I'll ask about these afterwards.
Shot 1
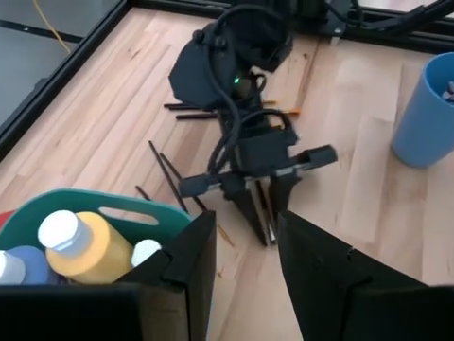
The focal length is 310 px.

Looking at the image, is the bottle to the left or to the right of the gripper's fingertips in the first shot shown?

left

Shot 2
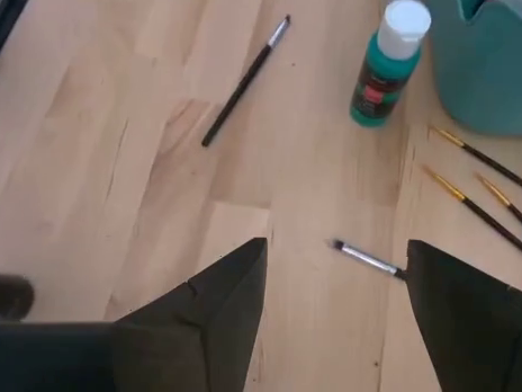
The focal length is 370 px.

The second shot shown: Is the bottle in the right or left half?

right

